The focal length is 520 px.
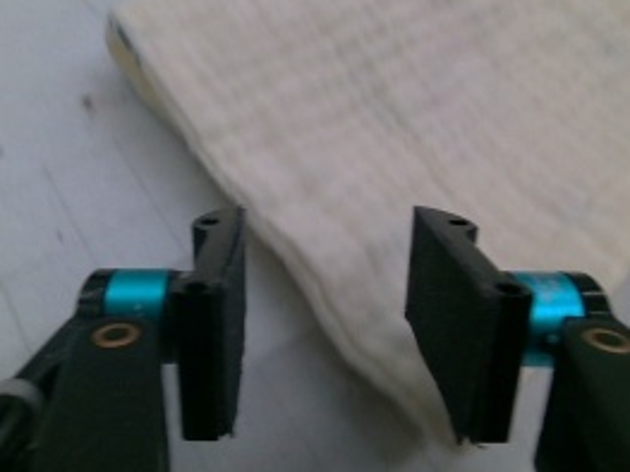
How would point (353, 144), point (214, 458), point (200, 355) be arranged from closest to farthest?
point (200, 355)
point (214, 458)
point (353, 144)

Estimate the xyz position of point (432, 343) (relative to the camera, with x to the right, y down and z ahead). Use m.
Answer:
(0.020, 0.019, 0.092)

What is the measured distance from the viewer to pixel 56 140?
13.7 centimetres

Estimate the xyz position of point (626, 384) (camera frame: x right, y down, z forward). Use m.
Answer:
(0.036, 0.017, 0.063)

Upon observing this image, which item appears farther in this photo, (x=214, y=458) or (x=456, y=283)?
(x=214, y=458)

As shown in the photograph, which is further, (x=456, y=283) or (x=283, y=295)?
(x=283, y=295)

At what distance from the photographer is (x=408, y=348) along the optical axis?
0.409 ft

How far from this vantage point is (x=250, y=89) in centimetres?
15.8

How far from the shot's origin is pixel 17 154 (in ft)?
0.43

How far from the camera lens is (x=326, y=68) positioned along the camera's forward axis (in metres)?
0.17

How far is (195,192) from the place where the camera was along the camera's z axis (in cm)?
13.6

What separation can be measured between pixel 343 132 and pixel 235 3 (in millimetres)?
66

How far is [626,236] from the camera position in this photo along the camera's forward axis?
154mm

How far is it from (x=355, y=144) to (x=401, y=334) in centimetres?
5.8

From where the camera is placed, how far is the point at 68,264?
0.393ft

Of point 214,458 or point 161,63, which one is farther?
point 161,63

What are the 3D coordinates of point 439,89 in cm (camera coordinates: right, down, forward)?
(4.0, -4.8, 17.2)

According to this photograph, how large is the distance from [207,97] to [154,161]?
0.03 metres

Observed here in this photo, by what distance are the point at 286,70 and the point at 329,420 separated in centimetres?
10.7

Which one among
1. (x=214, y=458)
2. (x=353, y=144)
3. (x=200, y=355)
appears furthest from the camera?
(x=353, y=144)

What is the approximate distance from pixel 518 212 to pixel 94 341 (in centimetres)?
12.3

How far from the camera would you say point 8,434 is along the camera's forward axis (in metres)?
0.06

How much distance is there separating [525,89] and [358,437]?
0.13 m
